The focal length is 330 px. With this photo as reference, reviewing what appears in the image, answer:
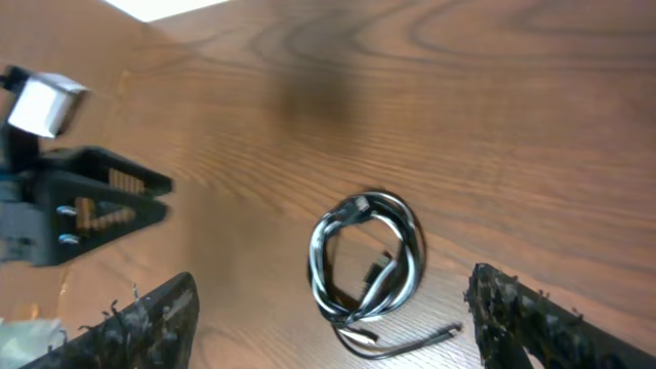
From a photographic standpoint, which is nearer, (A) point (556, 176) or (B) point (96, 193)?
(B) point (96, 193)

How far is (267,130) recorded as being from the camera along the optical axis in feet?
1.635

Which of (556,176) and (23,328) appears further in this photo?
(23,328)

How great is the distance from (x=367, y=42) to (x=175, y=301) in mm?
397

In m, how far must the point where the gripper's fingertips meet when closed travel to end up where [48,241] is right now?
0.224

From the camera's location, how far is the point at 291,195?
44.3cm

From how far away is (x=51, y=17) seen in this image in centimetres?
75.0

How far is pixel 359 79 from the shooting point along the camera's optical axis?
0.413 metres

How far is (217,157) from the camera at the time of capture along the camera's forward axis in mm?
560

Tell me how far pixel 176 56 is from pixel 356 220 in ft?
1.975

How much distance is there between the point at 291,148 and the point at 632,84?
1.153 ft

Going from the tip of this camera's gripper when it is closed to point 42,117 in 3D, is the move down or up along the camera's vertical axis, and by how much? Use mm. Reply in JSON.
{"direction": "up", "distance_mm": 81}

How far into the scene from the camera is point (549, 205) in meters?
0.271

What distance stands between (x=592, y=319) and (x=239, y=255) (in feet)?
1.313

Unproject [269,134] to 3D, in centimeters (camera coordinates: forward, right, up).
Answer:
(49.4, -8.2, 7.1)

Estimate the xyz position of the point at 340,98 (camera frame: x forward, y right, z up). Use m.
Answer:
(0.425, 0.021, 0.107)

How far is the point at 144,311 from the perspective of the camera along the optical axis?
7.7 centimetres

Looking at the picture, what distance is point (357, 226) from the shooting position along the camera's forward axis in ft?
1.229

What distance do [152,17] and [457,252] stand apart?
918 millimetres

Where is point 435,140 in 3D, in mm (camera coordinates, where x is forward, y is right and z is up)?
(340, 113, 43)

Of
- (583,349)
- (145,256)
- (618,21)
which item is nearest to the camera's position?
(583,349)

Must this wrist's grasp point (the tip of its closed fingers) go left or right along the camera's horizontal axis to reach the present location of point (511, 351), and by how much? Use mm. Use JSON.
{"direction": "right", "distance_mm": 44}

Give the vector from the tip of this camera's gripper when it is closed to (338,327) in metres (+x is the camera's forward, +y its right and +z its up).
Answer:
(0.261, 0.015, -0.121)

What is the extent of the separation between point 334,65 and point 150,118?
507 millimetres

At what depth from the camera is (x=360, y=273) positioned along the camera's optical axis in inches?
14.24

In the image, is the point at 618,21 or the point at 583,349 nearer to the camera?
the point at 583,349

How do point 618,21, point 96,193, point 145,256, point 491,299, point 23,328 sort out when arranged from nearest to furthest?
1. point 491,299
2. point 96,193
3. point 618,21
4. point 145,256
5. point 23,328
